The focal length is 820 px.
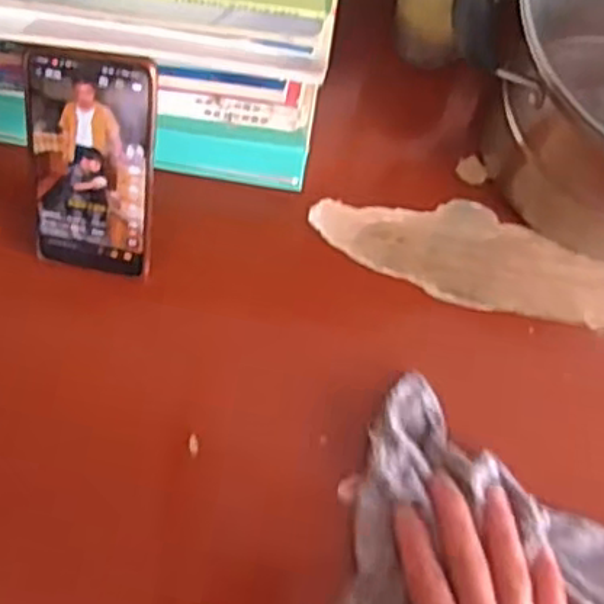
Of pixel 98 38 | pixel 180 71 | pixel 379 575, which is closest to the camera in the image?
pixel 98 38

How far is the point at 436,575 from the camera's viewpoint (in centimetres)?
48.4

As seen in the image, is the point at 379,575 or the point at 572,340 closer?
the point at 379,575

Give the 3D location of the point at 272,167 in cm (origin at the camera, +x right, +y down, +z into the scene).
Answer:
(-2.1, -9.2, 55.5)

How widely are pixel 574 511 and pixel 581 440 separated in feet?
0.134

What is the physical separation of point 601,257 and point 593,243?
0.45 inches

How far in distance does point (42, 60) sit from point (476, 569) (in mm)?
362

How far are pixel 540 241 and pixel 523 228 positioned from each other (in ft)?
0.045

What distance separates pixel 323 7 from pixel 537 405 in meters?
0.282

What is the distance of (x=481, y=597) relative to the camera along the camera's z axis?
0.480 metres

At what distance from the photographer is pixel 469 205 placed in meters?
0.578

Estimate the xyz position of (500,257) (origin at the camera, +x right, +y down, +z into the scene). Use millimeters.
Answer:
(126, -33, 566)

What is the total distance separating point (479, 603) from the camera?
478mm

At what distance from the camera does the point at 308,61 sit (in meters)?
0.390

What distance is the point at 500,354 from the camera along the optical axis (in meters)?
0.543

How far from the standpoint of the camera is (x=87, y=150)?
1.515 feet

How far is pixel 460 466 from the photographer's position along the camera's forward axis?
1.678ft

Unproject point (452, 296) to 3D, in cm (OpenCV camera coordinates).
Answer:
(9.3, -0.7, 55.6)

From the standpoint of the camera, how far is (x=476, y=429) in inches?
20.73

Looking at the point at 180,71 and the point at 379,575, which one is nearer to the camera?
the point at 180,71

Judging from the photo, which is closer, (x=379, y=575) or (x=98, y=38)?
(x=98, y=38)

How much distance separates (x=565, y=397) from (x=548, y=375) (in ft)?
0.050

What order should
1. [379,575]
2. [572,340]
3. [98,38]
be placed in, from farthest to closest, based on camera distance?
[572,340], [379,575], [98,38]
